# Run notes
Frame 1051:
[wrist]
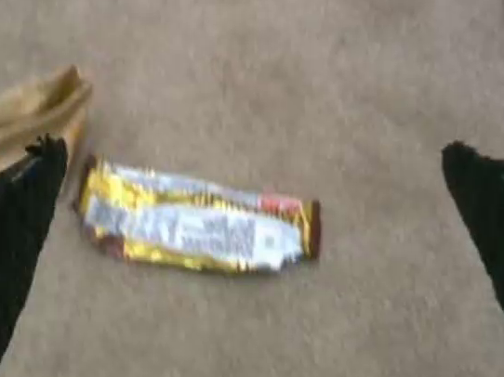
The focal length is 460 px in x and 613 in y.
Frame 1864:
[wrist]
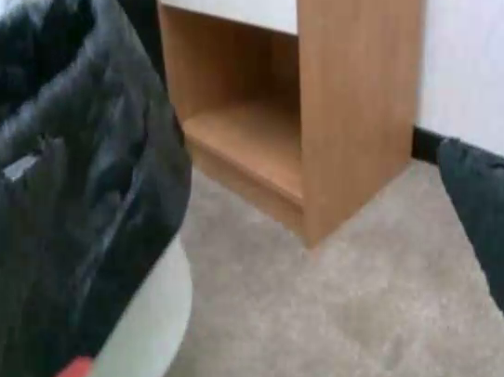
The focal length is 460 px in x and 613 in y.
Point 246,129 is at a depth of 98.3cm.
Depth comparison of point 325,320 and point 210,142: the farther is point 210,142.
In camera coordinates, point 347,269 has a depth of 75.1cm.
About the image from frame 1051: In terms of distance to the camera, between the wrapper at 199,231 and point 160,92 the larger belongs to point 160,92.
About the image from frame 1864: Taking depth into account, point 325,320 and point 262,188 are 25.1cm apart.
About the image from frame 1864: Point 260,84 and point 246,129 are 20.6cm apart.
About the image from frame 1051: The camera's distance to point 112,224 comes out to 37.5cm.
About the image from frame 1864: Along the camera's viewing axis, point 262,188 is 86.5cm out.
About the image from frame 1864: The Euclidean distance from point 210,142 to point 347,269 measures 36.1cm.
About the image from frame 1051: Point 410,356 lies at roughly 33.7cm from the camera.
